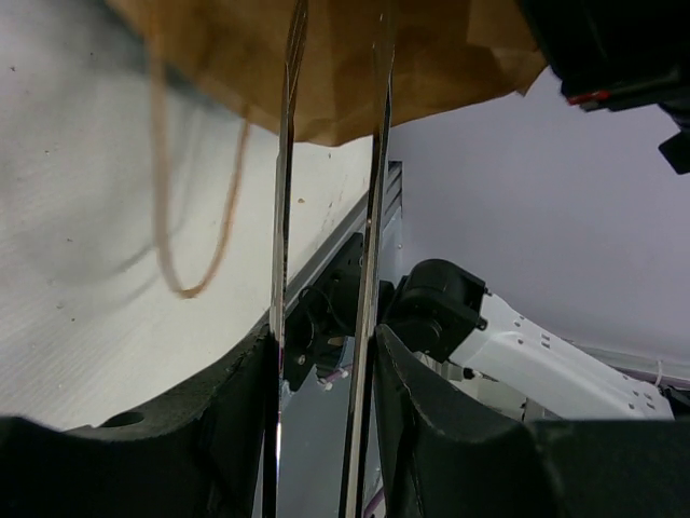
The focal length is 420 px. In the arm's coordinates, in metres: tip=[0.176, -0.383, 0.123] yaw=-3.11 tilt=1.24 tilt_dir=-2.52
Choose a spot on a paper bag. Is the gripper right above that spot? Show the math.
Paper bag: pixel (223, 49)
Where the gripper would land: (92, 286)
Offset right in the picture ≈ 0.077 m
Offset up in the picture ≈ 0.110 m
Picture right, in the arm's axes = (cos(yaw), sin(yaw)) = (cos(-3.11), sin(-3.11)) = (-1.000, -0.032)
Picture up, in the arm's axes = (-sin(yaw), cos(yaw)) = (0.032, -1.000)
Move = offset right × picture right + offset up × picture up = 0.077 × (-1.000, -0.032) + 0.110 × (0.032, -1.000) = (-0.073, -0.112) m
Target = tip + move = (0.176, -0.383) + (-0.073, -0.112) = (0.103, -0.495) m
Distance to move = √((-0.073)² + (-0.112)²) = 0.134 m
Lined up (within 0.02 m)? 0.134 ≥ 0.02, so no
